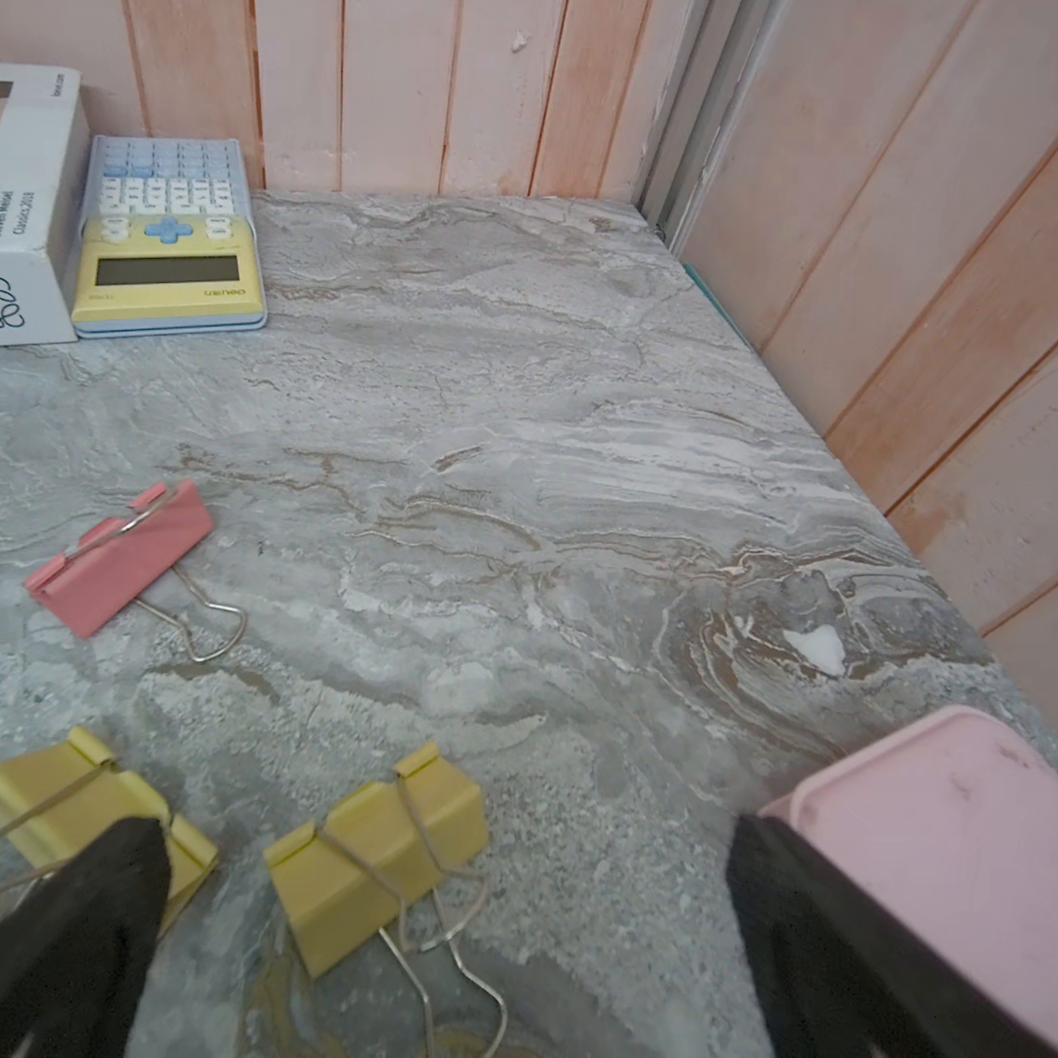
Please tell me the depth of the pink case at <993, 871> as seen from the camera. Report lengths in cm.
15.3 cm
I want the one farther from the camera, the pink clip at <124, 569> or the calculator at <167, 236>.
The calculator
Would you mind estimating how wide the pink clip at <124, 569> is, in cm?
2.3 cm
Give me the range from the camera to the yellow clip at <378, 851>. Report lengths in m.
0.148 m
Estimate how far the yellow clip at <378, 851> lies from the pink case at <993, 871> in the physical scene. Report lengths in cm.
15.2 cm
